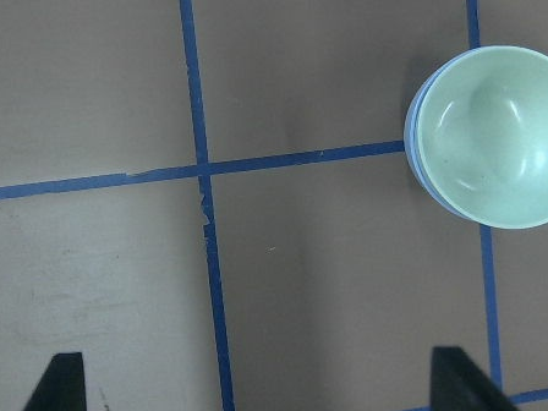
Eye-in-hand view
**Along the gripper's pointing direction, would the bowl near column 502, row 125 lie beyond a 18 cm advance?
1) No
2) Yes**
2

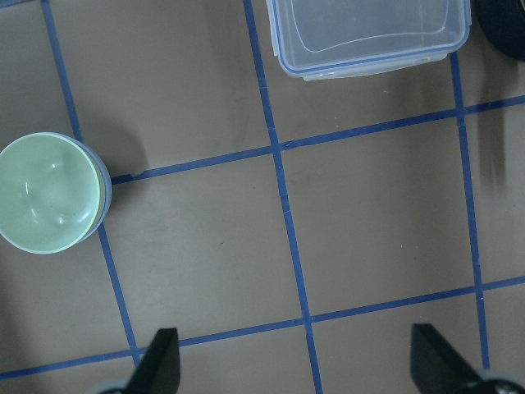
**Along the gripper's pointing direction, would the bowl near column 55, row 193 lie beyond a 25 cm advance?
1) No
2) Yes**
2

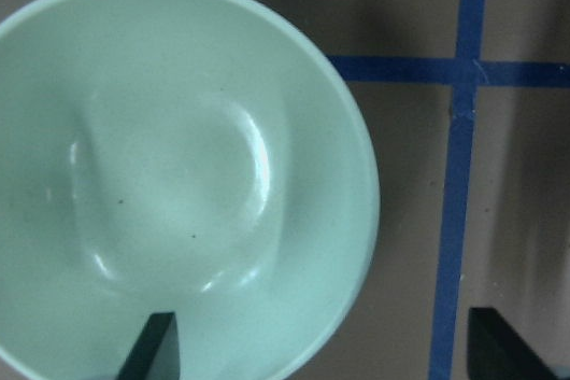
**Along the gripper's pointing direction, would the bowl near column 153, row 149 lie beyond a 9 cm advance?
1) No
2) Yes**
1

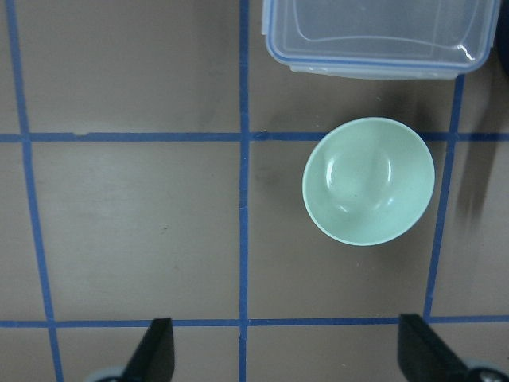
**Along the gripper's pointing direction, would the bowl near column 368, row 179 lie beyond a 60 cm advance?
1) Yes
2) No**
2

